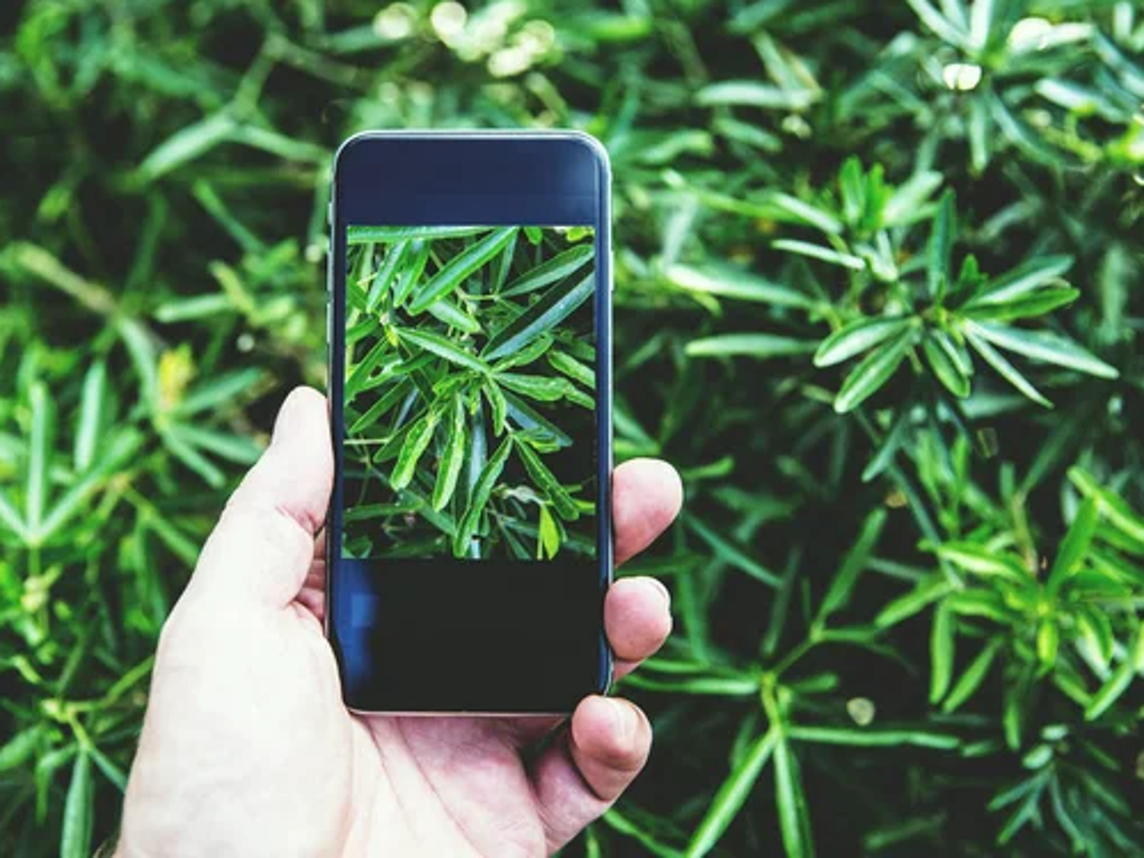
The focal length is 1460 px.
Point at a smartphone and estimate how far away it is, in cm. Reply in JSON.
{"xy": [472, 419], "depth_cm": 34.8}
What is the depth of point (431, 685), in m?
0.34
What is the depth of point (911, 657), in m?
0.39
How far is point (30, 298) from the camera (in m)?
0.48
